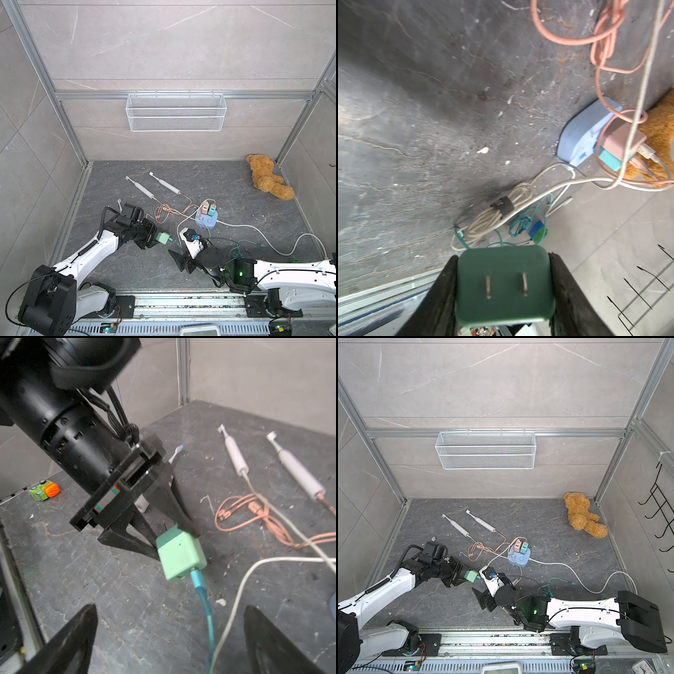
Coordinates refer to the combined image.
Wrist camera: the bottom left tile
Q1. From this vantage point, how far off is the spot at (230, 416) (m)?
A1. 0.612 m.

Q2. From this vantage point, how far off is the green charger adapter @ (180, 556) (m)?
A2. 0.182 m.

Q3. From this vantage point, how far off is the spot at (318, 412) (m)?
A3. 0.489 m.

Q4. From this vantage point, how far off is the spot at (67, 531) (m)?
A4. 0.364 m.

Q5. From this vantage point, how far off is the spot at (62, 583) (m)?
A5. 0.295 m.

Q6. From this vantage point, how far off is the spot at (258, 385) (m)?
A6. 0.563 m.

Q7. which is deeper the spot at (136, 389) or the spot at (320, 524)
A7. The spot at (136, 389).

